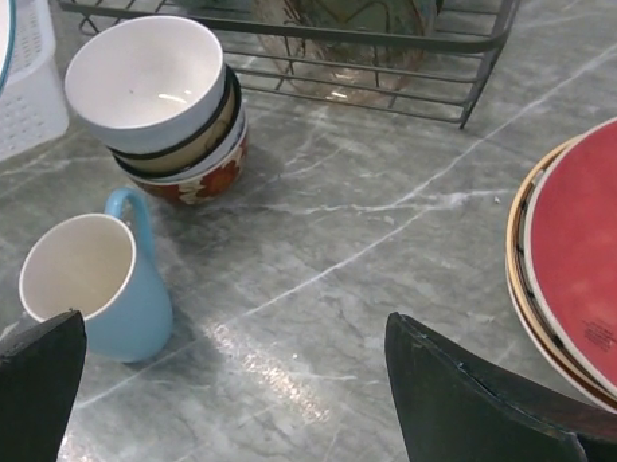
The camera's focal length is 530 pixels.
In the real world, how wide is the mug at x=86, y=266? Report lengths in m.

0.088 m.

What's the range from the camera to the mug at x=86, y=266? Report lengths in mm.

385 mm.

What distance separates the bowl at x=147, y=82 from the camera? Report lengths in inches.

16.1 in.

